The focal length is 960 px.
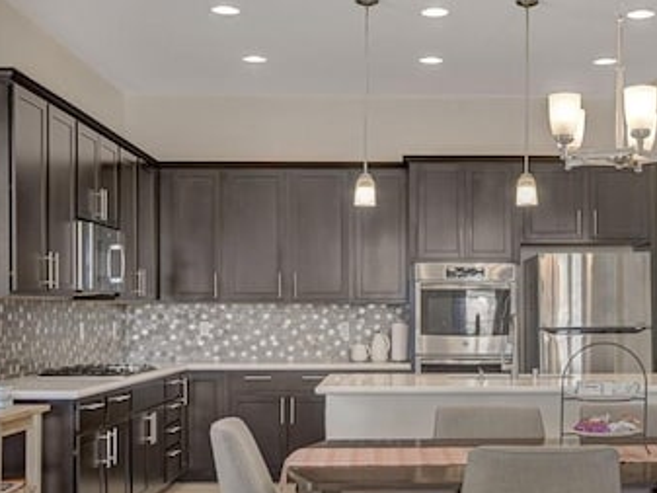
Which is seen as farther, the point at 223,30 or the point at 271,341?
the point at 271,341

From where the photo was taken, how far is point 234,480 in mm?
2994

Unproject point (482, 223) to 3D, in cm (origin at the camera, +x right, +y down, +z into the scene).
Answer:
(108, -17, 668)

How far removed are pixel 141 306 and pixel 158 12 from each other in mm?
2720

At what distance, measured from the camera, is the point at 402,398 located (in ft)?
15.6

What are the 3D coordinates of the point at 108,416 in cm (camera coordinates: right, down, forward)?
(-111, 86, 500)

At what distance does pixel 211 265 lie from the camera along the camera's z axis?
7.04 metres

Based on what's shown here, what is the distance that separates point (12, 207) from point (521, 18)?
2.75 meters

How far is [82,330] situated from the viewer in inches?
258

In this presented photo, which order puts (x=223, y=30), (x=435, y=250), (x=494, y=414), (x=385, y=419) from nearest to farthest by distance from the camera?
(x=494, y=414) → (x=385, y=419) → (x=223, y=30) → (x=435, y=250)

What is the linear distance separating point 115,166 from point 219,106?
1.54 m

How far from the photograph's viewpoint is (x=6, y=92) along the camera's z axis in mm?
4457

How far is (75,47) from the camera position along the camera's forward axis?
6.20 m

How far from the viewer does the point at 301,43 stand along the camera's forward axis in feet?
19.2

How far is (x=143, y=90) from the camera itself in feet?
24.1

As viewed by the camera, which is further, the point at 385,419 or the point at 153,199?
the point at 153,199

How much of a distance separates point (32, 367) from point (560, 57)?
11.9ft

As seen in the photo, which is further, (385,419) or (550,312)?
(550,312)

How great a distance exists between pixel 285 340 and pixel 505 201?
197cm

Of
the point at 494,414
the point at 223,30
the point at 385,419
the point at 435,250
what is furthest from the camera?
the point at 435,250

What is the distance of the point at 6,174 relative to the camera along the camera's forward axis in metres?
4.45

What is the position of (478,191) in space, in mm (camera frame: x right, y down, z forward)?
(1050, -383, 6706)

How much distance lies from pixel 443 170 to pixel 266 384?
76.1 inches
